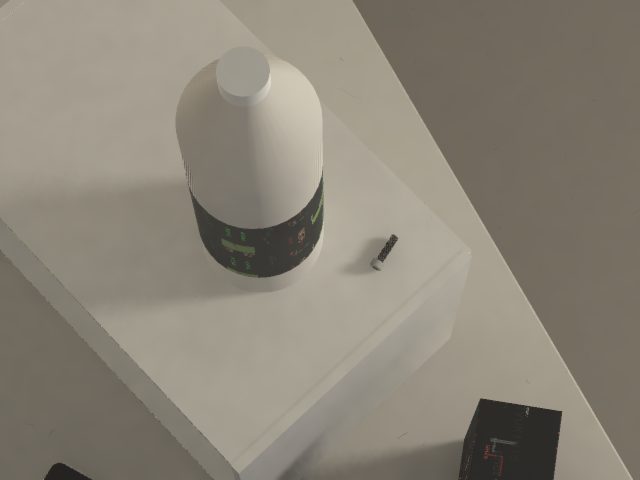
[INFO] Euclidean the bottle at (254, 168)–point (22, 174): 0.32 m
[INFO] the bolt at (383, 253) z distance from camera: 1.30 m
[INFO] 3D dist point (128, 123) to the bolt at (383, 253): 0.21 m
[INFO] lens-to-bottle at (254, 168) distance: 1.06 m
